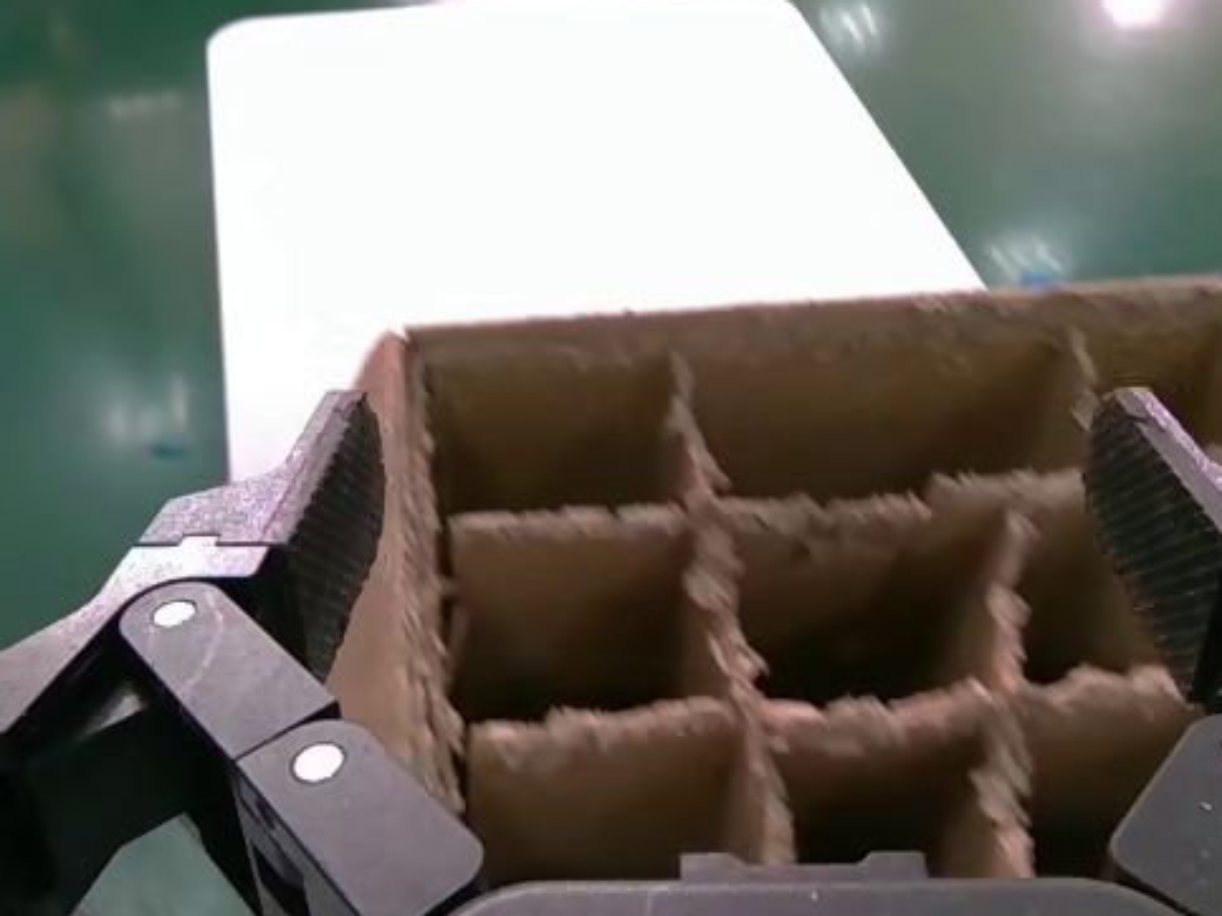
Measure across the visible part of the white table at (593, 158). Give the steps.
Actual size ≈ 57.8 cm
Endpoints: (217, 253), (853, 93)
Size in pixels = sqrt((853 - 217)^2 + (253 - 93)^2) = 656 px
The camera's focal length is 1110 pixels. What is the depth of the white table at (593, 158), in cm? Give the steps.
Depth = focal length * actual size / size in pixels = 1110 * 57.8 / 656 = 97.8 cm
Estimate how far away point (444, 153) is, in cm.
92.6
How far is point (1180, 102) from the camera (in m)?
2.495
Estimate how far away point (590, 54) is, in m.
1.038
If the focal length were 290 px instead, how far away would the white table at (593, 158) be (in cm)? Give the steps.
Depth = focal length * actual size / size in pixels = 290 * 57.8 / 656 = 25.6 cm
